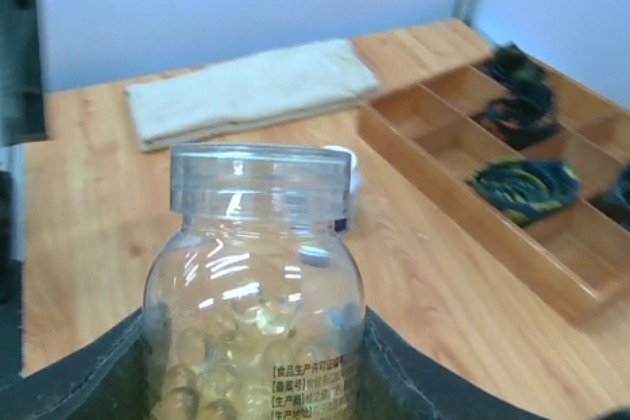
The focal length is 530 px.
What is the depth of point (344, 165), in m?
0.103
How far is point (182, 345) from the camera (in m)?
0.101
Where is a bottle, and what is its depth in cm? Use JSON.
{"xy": [252, 292], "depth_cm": 9.8}
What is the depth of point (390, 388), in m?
0.091
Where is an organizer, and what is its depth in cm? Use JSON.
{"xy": [580, 261], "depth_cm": 52.6}
